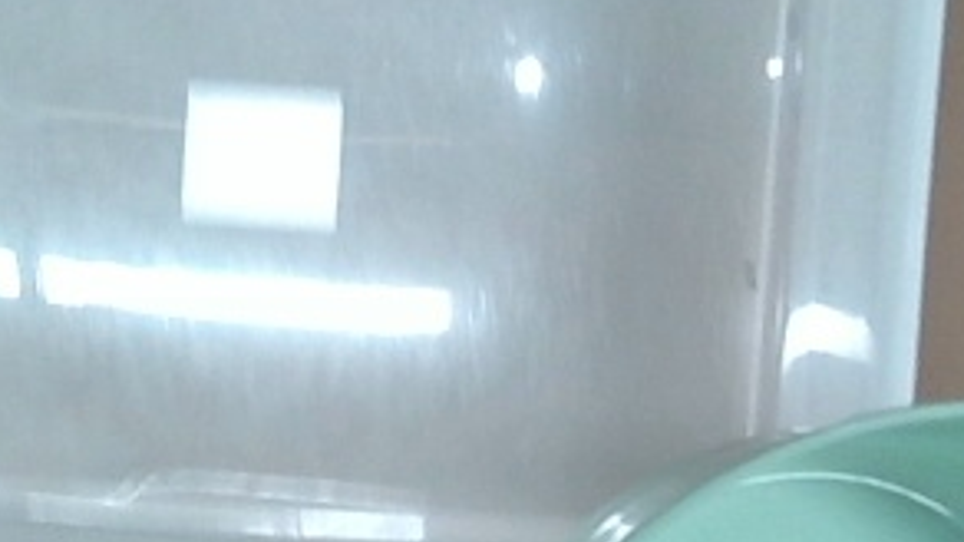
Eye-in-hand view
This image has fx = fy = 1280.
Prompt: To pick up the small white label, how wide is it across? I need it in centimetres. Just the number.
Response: 4.4

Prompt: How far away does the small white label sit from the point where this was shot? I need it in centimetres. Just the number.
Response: 37.0

